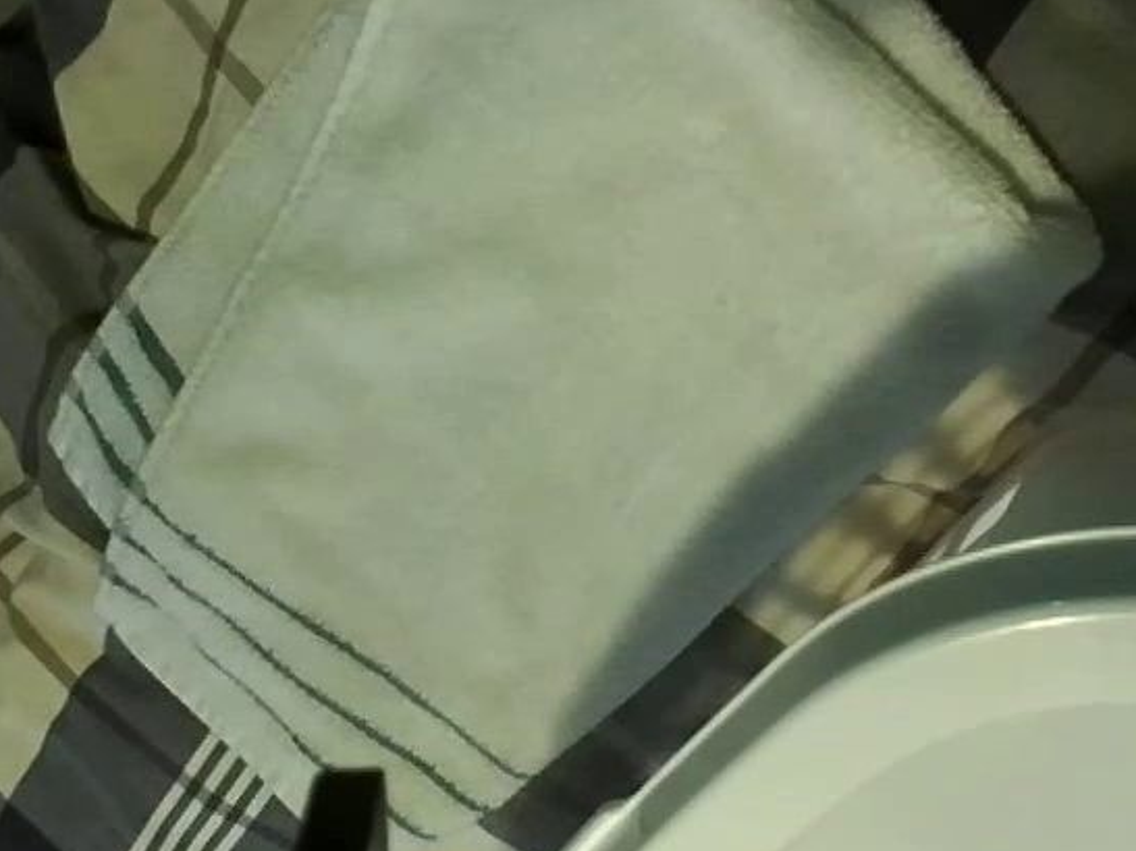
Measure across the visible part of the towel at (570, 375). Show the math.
True size ≈ 23.2 cm
Edge pixels: (293, 62), (751, 580)
Apparent size = sqrt((751 - 293)^2 + (580 - 62)^2) = 691 px
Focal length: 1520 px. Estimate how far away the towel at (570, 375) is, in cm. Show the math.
Distance from the camera = focal length * true size / apparent size = 1520 * 23.2 / 691 = 51.0 cm
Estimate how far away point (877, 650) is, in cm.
27.4
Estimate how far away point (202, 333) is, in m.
0.563
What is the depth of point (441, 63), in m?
0.477
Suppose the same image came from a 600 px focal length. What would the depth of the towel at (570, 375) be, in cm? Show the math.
Distance from the camera = focal length * true size / apparent size = 600 * 23.2 / 691 = 20.1 cm
